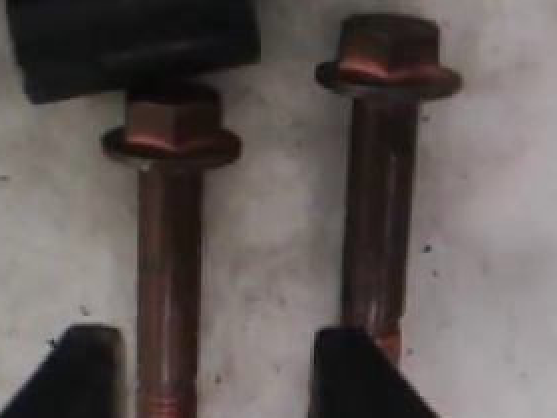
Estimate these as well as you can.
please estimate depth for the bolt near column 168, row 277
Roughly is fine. It's roughly 0.15 meters from the lens.
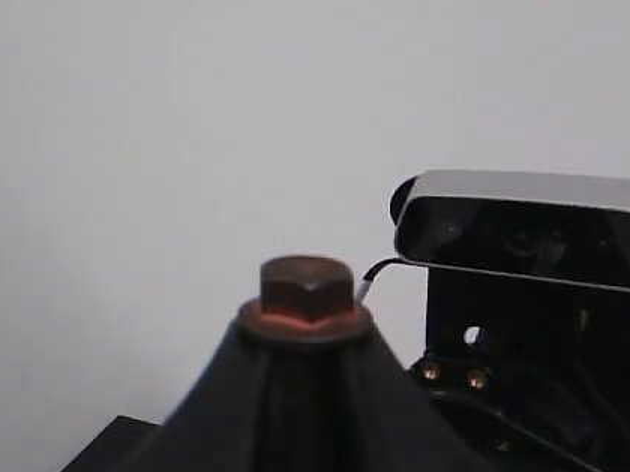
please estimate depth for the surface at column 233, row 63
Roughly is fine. It's roughly 0.60 meters from the lens.
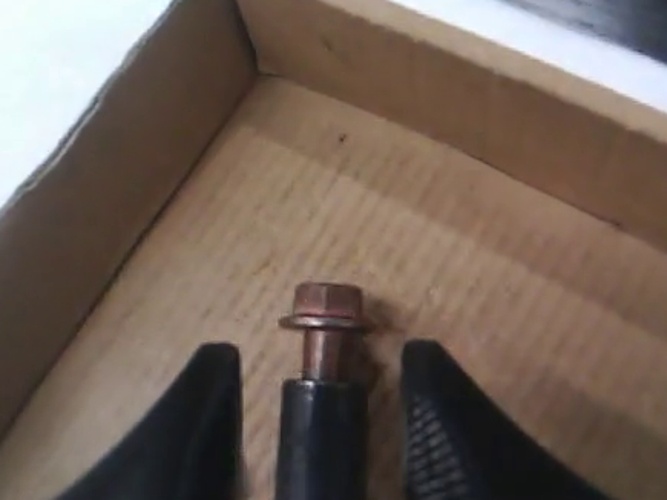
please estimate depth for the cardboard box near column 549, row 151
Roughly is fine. It's roughly 0.15 meters from the lens.
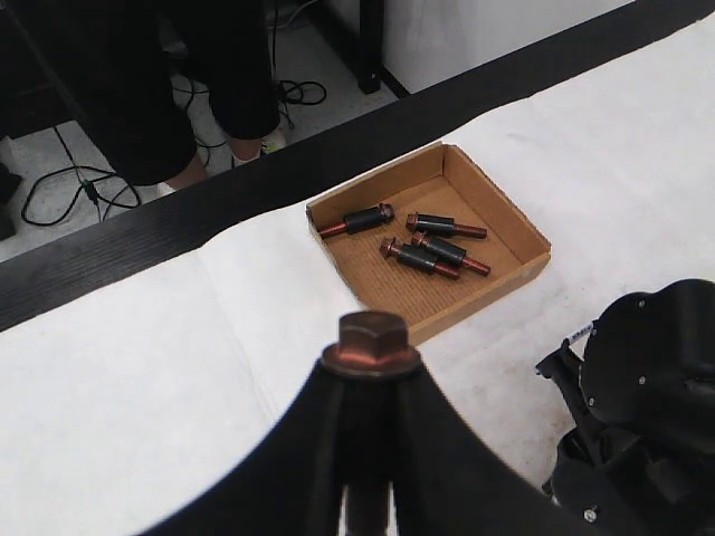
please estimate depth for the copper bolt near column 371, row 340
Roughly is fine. It's roughly 0.10 meters from the lens.
